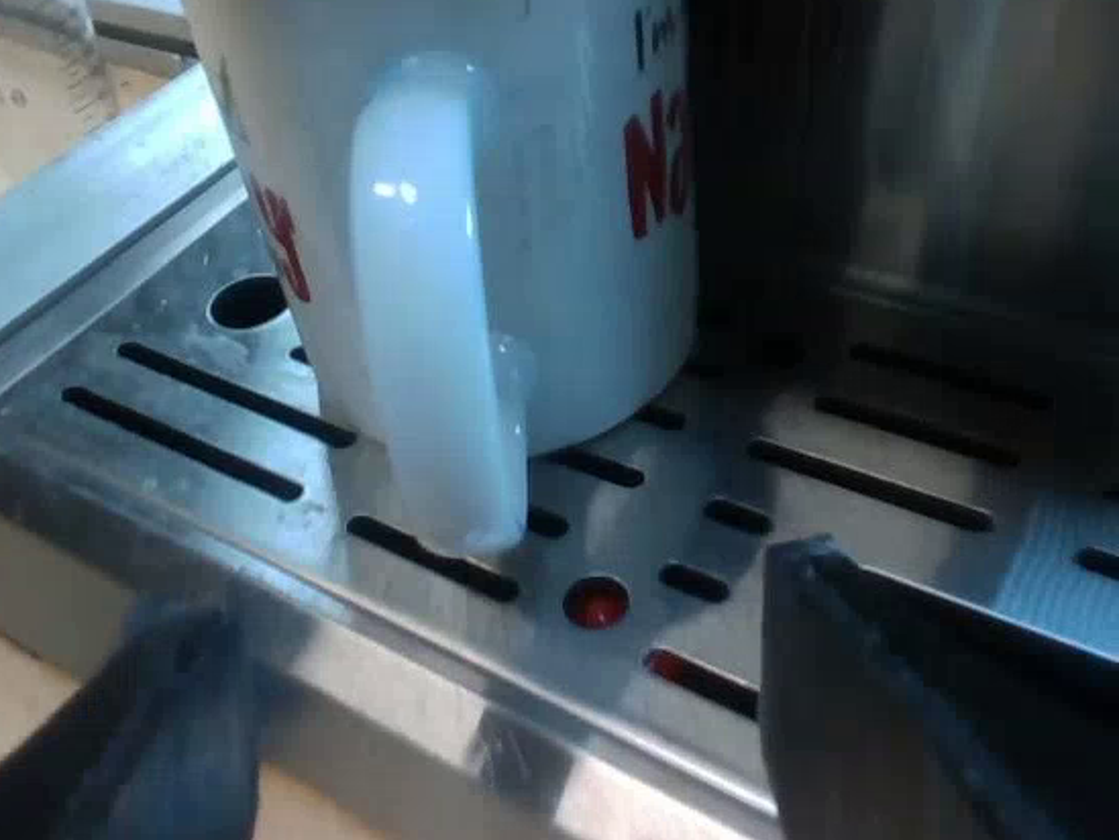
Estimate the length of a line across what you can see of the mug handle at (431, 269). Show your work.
Actual span ≈ 7.0 cm
Edges: (398, 65), (477, 552)
Apparent span = √((477 − 398)² + (552 − 65)²) = 493 px
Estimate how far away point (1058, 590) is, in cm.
19.1
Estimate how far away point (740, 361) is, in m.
0.241
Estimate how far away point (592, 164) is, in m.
0.192
